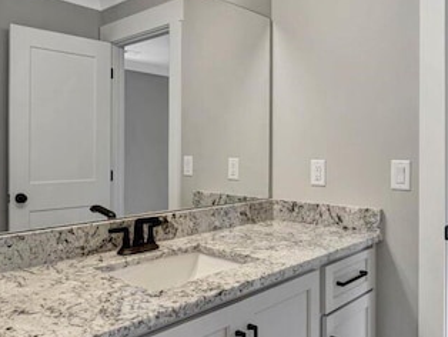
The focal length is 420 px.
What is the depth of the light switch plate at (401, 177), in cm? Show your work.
Opposite edges: (400, 159), (400, 190)
Real size ≈ 12.8 cm
Size in the image = 190 − 159 = 31 px
Distance from the camera = focal length × real size ÷ size in the image = 420 × 12.8 ÷ 31 = 173.4 cm
